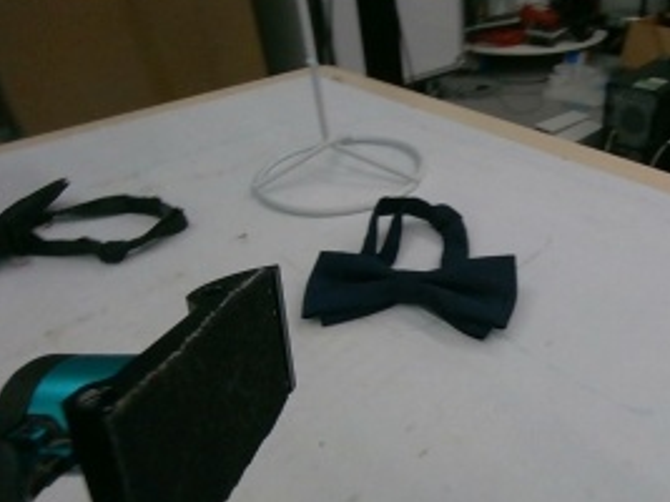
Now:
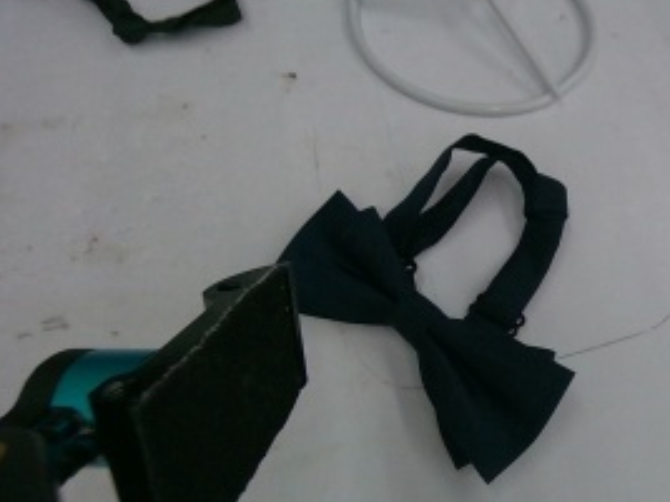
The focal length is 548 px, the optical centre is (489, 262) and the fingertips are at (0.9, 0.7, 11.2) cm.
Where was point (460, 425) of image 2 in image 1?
[474, 314]
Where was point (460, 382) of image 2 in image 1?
[459, 295]
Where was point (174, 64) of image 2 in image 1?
[155, 260]
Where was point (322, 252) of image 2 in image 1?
[327, 284]
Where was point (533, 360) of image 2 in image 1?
[493, 263]
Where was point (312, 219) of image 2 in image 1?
[313, 273]
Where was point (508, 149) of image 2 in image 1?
[407, 199]
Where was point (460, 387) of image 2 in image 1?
[461, 297]
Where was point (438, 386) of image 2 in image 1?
[446, 303]
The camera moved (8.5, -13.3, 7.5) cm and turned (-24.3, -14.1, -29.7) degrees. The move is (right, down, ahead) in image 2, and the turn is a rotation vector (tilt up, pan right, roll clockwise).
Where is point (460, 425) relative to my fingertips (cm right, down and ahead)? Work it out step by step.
In image 1: (474, 314)
Lens distortion: small
Without the rotation = (474, 314) rotated by (24.3, 14.1, 29.7) degrees = (647, 104)
Disparity in y = 104 - 425 = -321 px
Pixels from centre = 104 - 262 = -158 px
Depth = (focal length · move down - pixels from centre · move ahead) / disparity = (548 · (-13.3) - (-158) · 7.5) / (-321) = (-7288.4 - (-1185)) / (-321) = -6103.4 / (-321) = 19.0 cm
Right of the camera = (x - centre x) · depth / focal length = (460 - 489) · 19.0 / 548 = -1.0 cm
Down from the camera = (y - centre y) · depth / focal length = (425 - 262) · 19.0 / 548 = 5.7 cm
Offset = (right, down, depth) - fingertips = (-1.0, 5.7, 19.0) - (0.9, 0.7, 11.2) = (-1.9, 5.0, 7.8) cm
Would the fingertips close on that exact spot? no
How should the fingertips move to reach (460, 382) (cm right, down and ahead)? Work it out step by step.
In image 1: (459, 295)
Lens distortion: small
Without the rotation = (459, 295) rotated by (24.3, 14.1, 29.7) degrees = (644, 77)
Disparity in y = 77 - 382 = -305 px
Pixels from centre = 77 - 262 = -185 px
Depth = (focal length · move down - pixels from centre · move ahead) / disparity = (548 · (-13.3) - (-185) · 7.5) / (-305) = (-7288.4 - (-1387.5)) / (-305) = -5900.9 / (-305) = 19.3 cm
Right of the camera = (x - centre x) · depth / focal length = (460 - 489) · 19.3 / 548 = -1.0 cm
Down from the camera = (y - centre y) · depth / focal length = (382 - 262) · 19.3 / 548 = 4.2 cm
Offset = (right, down, depth) - fingertips = (-1.0, 4.2, 19.3) - (0.9, 0.7, 11.2) = (-1.9, 3.5, 8.1) cm
Would the fingertips close on that exact spot? no
